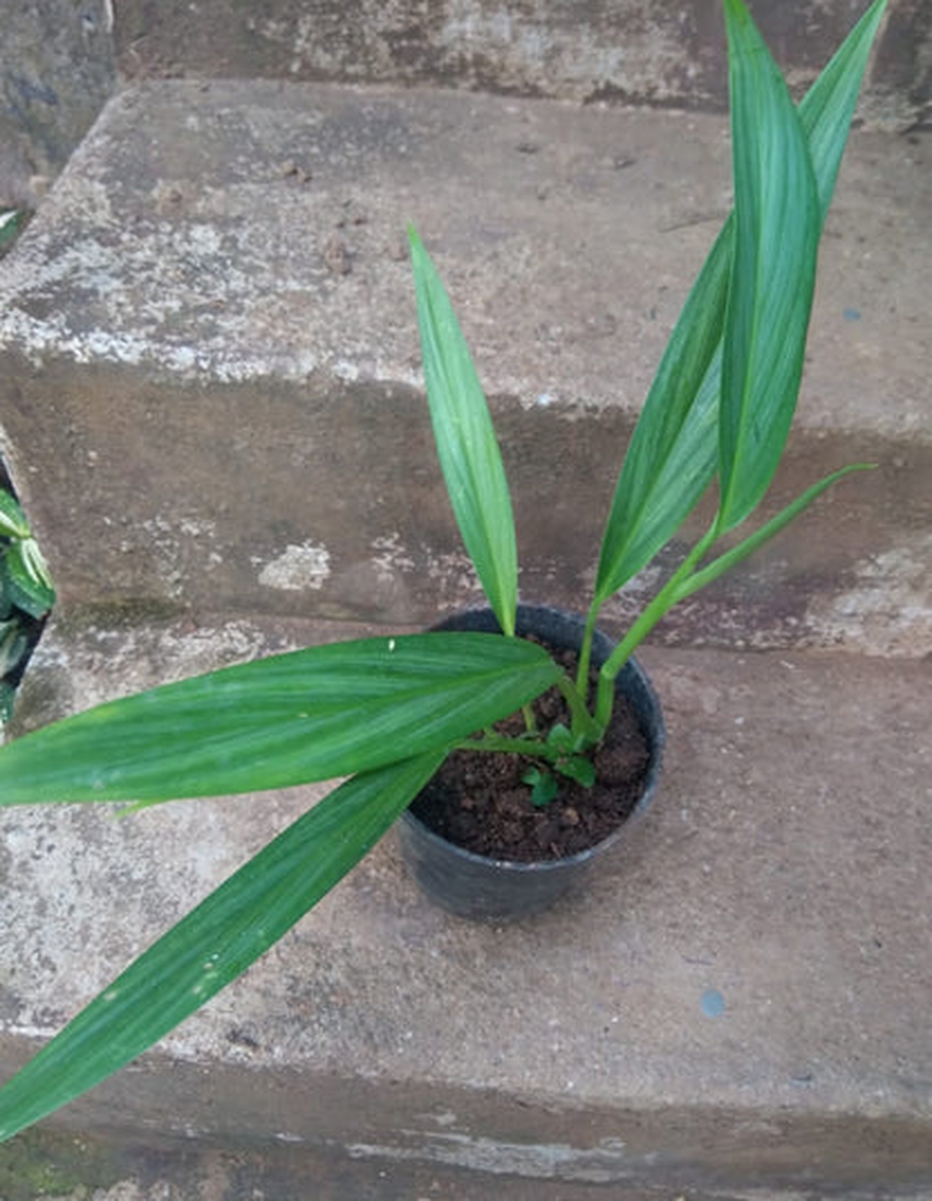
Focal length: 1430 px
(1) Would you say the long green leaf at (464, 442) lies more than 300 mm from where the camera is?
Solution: yes
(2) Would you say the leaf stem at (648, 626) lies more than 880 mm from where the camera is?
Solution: no
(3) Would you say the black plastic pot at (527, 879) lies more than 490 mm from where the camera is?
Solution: yes
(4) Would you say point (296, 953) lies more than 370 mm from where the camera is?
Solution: yes
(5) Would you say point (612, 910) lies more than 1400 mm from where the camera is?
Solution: no
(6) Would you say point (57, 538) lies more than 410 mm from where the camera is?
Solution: yes
